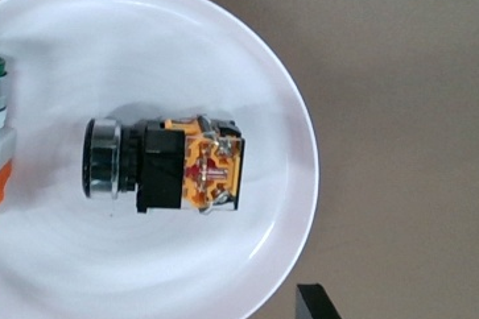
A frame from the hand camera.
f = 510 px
Input: Distance and direction, both horizontal and vertical, from the gripper's aim to the orange switch located at (164, 165)?
Output: 0.5 centimeters right, then 3.0 centimeters up.
Input: If I'm looking through this camera, how far away is the orange switch located at (164, 165)?
Output: 21.6 centimeters.
Input: If the gripper moves 4 centimeters in the direction it points, is it still short of the pink plate located at (149, 42), or not? Answer yes or no.
Output: Yes.
